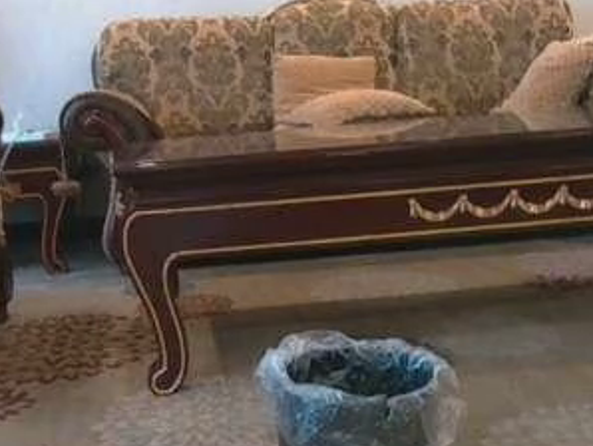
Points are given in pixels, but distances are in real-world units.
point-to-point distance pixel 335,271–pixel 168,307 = 1.18 m
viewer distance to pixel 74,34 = 3.55 m
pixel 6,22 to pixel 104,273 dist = 1.41 m
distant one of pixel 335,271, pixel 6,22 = pixel 6,22
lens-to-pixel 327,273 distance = 2.73 m
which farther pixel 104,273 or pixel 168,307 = pixel 104,273
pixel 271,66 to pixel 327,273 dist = 1.11 m
